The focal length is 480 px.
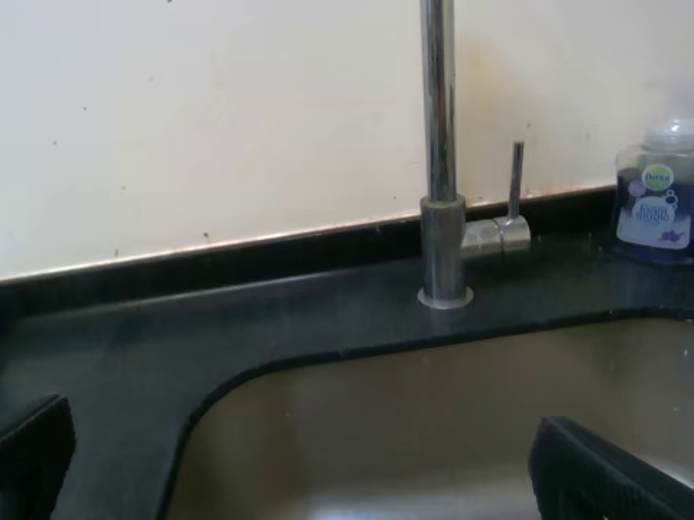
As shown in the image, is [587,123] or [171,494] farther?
[587,123]

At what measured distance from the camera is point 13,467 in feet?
0.237

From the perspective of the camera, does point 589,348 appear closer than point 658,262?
Yes

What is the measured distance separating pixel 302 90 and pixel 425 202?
0.529 feet

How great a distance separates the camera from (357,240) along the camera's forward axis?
49.5cm

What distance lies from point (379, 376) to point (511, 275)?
0.167m

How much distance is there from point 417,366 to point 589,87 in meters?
0.316

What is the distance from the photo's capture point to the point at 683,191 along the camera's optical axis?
0.424 metres

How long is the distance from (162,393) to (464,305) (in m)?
0.266

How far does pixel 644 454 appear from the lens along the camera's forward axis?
0.424 m

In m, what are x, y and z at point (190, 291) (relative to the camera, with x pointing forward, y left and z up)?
(0.501, 0.171, -0.034)

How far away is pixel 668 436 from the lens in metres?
0.410

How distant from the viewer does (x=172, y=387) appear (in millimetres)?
370

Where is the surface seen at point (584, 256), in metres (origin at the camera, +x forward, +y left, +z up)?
(0.481, -0.229, 0.003)

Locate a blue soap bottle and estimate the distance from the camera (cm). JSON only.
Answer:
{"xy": [671, 184], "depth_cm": 42.5}

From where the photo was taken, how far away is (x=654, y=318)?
15.74 inches

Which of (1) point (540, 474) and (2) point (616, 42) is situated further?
(2) point (616, 42)

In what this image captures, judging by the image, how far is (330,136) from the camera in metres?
0.466

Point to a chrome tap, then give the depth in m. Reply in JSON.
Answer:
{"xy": [437, 159], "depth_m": 0.383}
